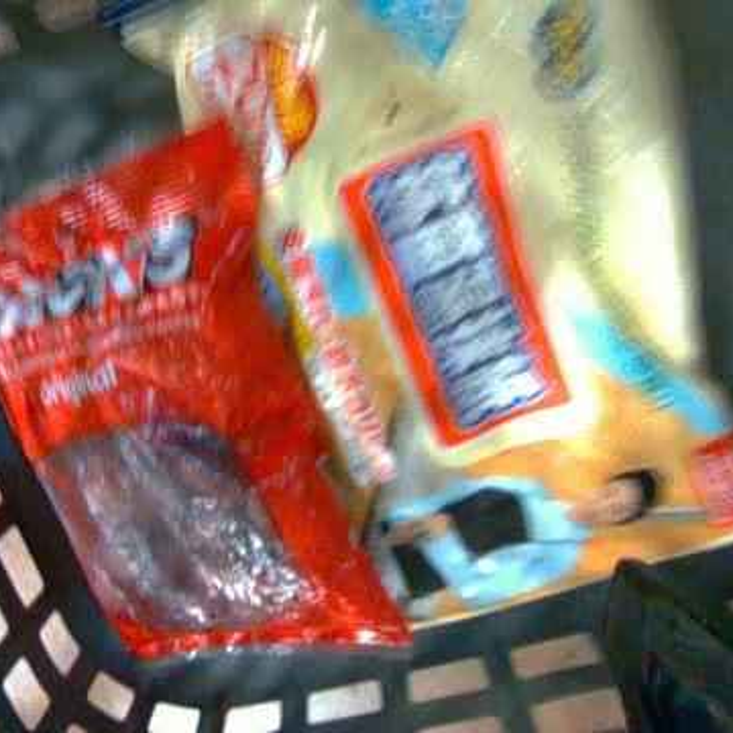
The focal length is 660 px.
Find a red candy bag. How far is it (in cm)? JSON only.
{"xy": [104, 294], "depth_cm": 18.3}
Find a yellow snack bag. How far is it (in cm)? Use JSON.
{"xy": [467, 145], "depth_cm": 16.6}
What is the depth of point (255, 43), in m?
0.16
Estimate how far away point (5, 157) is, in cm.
20.7
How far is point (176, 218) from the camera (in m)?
0.17
